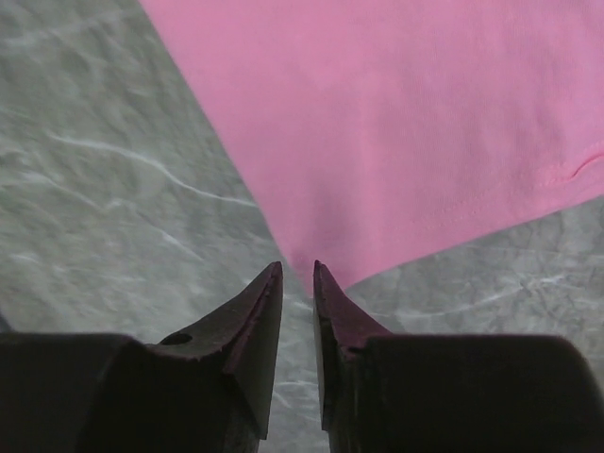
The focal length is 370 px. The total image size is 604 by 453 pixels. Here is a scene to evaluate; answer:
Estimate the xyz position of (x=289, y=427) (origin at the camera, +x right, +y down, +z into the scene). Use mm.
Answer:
(-14, 141, 256)

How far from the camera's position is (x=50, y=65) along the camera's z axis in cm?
13.5

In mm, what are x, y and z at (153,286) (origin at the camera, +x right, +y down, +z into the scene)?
(-80, 32, 189)

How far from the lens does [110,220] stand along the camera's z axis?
0.555 feet

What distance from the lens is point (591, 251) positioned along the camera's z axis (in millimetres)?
176

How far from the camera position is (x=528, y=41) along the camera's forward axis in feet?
0.423

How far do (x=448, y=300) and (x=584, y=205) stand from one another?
7.5 centimetres

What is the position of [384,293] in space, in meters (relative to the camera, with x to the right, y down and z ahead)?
(0.038, 0.035, 0.190)

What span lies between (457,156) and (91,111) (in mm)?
147

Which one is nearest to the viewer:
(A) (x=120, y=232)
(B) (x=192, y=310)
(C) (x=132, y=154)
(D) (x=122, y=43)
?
(D) (x=122, y=43)

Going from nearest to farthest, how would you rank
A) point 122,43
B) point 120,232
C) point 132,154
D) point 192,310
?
point 122,43 → point 132,154 → point 120,232 → point 192,310

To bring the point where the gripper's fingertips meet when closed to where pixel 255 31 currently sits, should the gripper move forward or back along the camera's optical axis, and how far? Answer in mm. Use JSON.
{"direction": "back", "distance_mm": 21}

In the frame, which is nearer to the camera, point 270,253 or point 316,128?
point 316,128

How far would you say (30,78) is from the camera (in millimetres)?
137

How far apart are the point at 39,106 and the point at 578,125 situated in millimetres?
210

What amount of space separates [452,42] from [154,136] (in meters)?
0.118

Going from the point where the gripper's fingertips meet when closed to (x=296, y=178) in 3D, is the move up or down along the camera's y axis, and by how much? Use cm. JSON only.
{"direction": "up", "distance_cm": 3.8}

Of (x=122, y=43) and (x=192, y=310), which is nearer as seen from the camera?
(x=122, y=43)

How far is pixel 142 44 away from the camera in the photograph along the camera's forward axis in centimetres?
13.1

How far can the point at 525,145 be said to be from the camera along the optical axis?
0.487ft

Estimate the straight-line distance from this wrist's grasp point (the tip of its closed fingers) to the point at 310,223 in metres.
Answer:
0.028

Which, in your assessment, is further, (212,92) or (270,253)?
(270,253)

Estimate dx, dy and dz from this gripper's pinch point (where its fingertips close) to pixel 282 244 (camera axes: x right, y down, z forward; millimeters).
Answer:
(-7, -9, 26)

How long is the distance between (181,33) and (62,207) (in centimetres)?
9.7

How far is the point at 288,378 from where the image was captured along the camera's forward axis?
227 millimetres

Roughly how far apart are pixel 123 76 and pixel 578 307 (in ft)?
0.789

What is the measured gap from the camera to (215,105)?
14.1 cm
